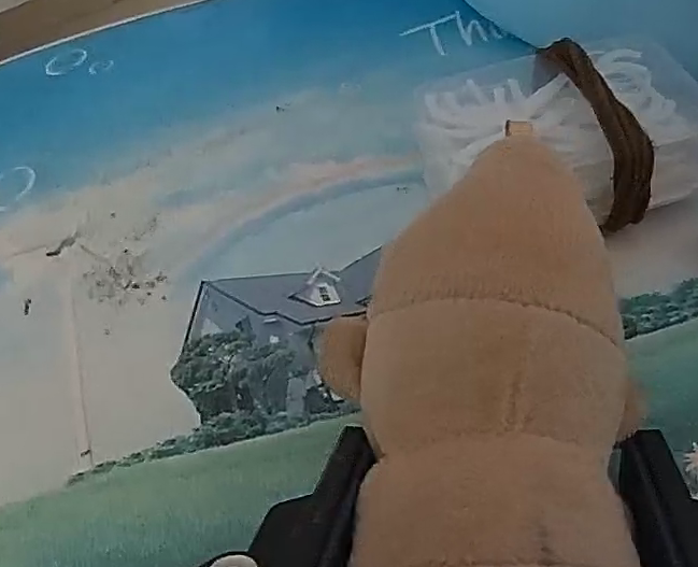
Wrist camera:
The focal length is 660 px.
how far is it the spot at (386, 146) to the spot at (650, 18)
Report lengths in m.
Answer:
0.092 metres
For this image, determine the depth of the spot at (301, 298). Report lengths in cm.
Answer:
16.2 centimetres
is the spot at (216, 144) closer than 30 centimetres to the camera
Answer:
yes
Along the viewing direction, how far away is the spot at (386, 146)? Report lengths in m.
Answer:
0.198 metres
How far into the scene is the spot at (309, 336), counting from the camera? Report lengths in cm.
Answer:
15.4 centimetres
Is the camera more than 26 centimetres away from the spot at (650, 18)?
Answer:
no
